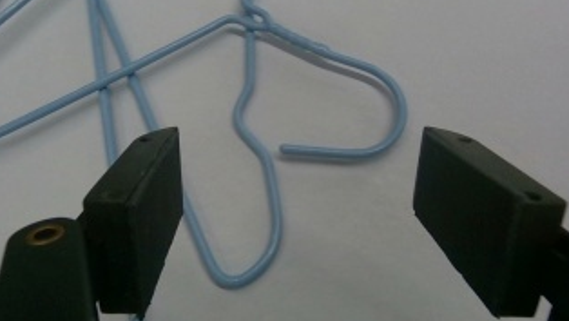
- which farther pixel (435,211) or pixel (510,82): Pixel (510,82)
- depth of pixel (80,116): 18 centimetres
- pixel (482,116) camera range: 18 centimetres
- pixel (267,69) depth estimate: 19 centimetres
